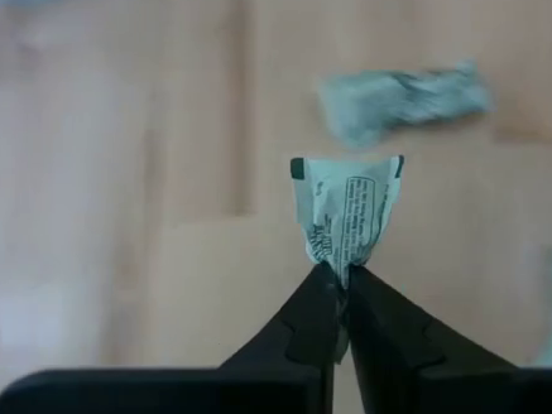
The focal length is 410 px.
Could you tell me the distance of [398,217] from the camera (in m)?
0.137

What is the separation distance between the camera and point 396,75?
0.469 ft

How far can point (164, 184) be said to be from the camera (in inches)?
6.80

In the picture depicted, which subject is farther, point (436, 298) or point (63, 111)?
point (63, 111)

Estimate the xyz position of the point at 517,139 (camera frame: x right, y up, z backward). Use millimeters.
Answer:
(80, 22, -130)

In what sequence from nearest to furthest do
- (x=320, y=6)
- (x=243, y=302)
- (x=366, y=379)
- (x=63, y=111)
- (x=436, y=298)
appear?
1. (x=366, y=379)
2. (x=436, y=298)
3. (x=243, y=302)
4. (x=320, y=6)
5. (x=63, y=111)

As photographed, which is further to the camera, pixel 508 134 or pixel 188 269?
pixel 188 269

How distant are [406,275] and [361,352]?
2.12 inches

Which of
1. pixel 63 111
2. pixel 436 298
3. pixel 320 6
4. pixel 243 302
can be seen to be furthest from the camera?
pixel 63 111

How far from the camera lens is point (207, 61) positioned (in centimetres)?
18.2

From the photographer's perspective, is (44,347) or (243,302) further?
(44,347)

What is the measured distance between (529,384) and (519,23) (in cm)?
14.8

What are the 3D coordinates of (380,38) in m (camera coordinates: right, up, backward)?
(0.041, 0.065, -0.156)

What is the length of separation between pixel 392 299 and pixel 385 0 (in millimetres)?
128

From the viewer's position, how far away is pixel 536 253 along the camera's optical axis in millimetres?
119

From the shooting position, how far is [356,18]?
162mm

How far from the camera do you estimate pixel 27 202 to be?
19.6cm

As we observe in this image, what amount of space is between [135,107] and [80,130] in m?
0.030

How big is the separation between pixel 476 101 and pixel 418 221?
1.72 inches

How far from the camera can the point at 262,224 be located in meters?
0.153

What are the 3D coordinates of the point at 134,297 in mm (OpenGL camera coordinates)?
(-55, -35, -164)

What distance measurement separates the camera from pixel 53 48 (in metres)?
0.218

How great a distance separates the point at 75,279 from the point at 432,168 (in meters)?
0.149
